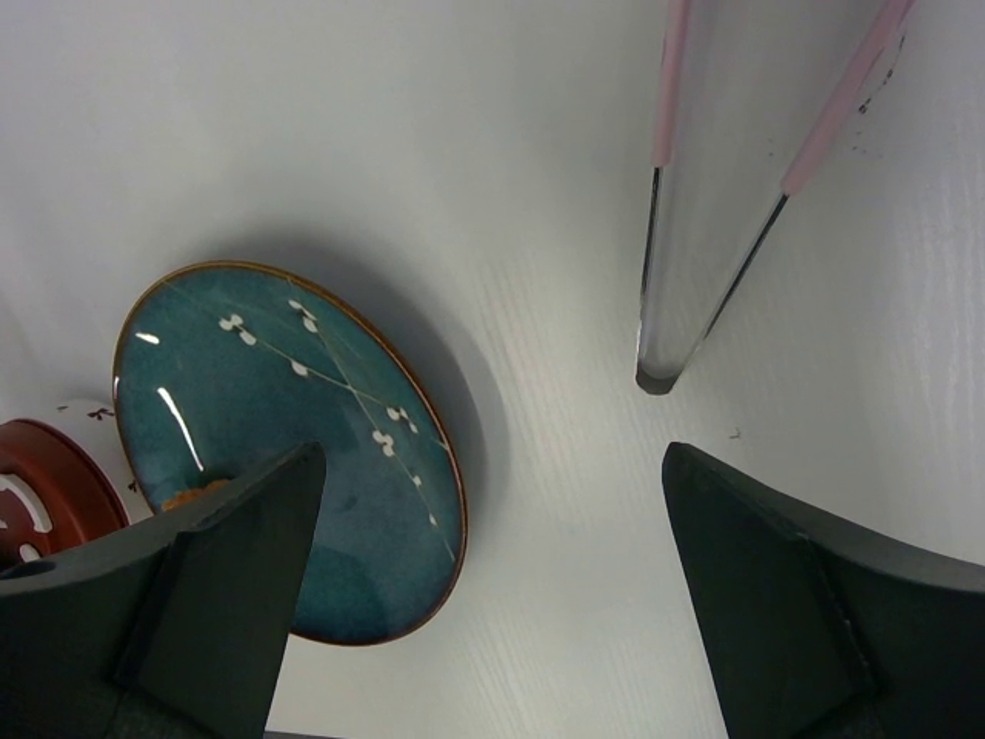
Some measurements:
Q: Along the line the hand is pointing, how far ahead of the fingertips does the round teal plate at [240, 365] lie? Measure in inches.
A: 4.8 in
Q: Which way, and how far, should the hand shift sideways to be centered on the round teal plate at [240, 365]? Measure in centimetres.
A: 13.0 cm left
